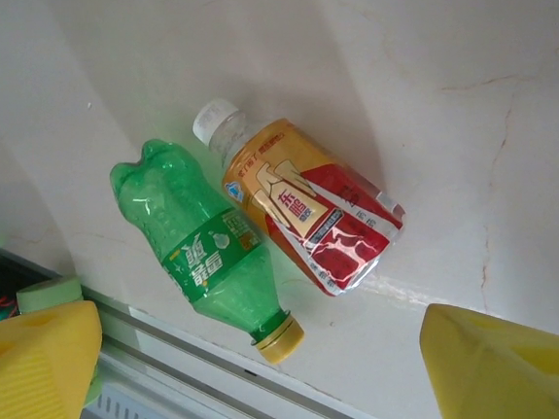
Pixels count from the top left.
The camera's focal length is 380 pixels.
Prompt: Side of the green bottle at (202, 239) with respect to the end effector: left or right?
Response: I'm going with left.

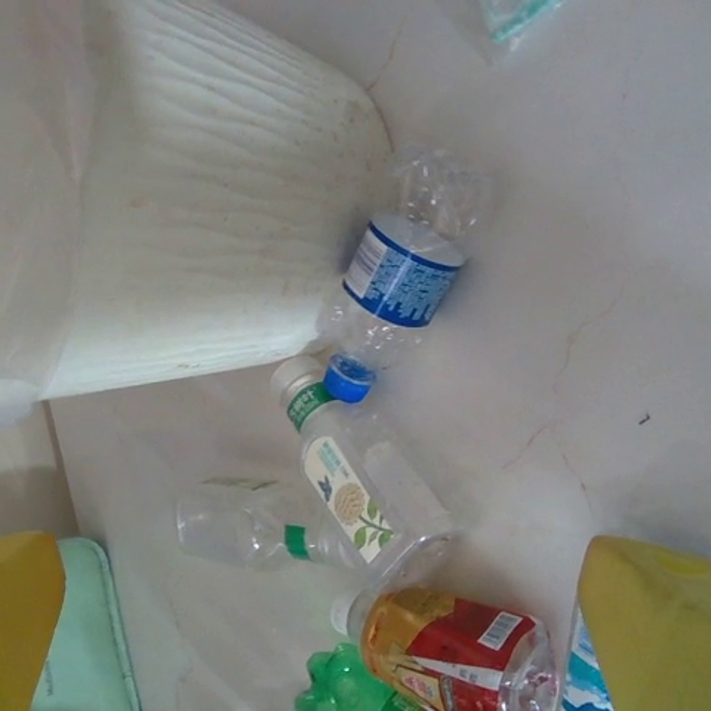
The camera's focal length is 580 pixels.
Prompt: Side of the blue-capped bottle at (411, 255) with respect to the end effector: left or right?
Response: I'm going with right.

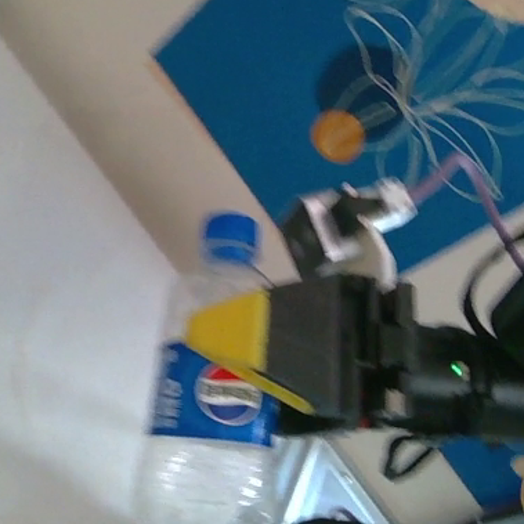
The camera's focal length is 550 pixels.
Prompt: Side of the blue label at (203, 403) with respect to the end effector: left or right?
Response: I'm going with left.

